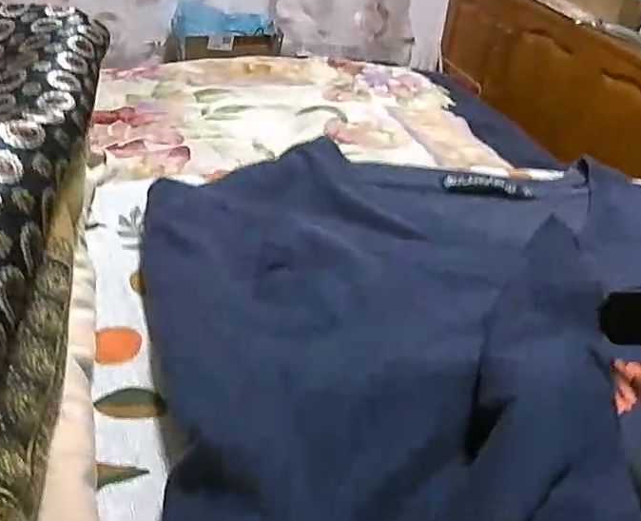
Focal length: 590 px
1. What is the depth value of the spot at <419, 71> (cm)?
It's 144.9 centimetres away.
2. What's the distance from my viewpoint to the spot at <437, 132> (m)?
That's 1.120 metres.
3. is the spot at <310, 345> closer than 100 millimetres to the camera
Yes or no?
No.
